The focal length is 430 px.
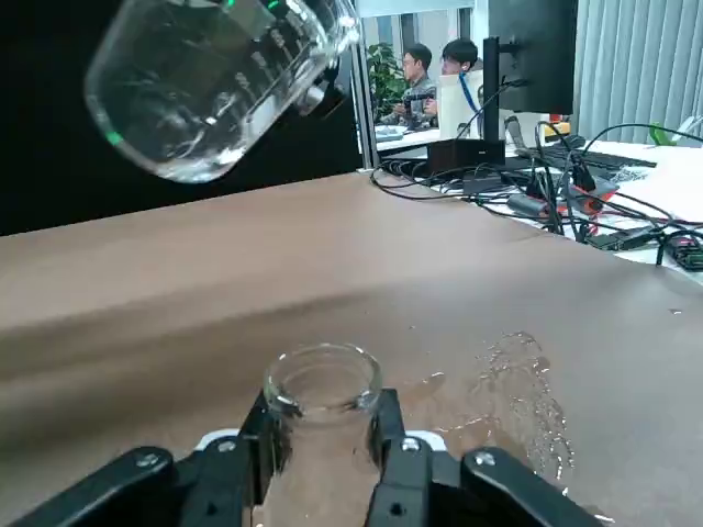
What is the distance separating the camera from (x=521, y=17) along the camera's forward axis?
1047 millimetres

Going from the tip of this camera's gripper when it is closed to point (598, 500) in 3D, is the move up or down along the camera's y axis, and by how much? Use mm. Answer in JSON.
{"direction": "down", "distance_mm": 76}

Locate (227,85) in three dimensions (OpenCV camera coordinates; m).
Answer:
(-0.084, -0.121, 0.284)

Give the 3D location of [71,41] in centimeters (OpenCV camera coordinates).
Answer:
(-70.2, -56.1, 105.6)

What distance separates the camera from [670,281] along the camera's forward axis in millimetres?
450

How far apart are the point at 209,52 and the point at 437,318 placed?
31.4cm

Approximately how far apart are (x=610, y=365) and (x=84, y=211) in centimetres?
131.6

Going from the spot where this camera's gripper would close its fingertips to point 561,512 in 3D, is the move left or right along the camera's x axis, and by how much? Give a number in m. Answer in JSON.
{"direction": "right", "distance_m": 0.051}

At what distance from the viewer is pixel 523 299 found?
0.46m

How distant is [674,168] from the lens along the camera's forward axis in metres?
0.83

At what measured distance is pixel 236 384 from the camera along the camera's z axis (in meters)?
0.38

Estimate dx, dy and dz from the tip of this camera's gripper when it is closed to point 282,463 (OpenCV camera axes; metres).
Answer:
(-0.016, 0.014, -0.009)

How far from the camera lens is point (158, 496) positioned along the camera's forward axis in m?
0.10

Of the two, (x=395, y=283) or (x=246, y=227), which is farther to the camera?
(x=246, y=227)

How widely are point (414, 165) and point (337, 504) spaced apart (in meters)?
1.09

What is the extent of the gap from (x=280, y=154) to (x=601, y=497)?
122.9cm

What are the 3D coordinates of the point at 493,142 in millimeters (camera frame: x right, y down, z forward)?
(354, -310, 1067)

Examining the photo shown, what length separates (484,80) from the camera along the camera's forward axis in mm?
1145

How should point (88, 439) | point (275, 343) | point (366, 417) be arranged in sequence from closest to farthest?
point (366, 417), point (88, 439), point (275, 343)

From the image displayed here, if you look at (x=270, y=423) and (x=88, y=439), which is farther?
(x=88, y=439)

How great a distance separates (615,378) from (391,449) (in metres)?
0.29

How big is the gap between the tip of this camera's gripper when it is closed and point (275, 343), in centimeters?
29.2

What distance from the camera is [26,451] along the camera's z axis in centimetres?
33.0

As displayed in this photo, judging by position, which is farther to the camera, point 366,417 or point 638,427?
point 638,427

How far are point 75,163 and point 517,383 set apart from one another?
4.148 ft

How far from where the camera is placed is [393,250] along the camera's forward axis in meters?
0.65

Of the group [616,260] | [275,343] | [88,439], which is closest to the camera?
[88,439]
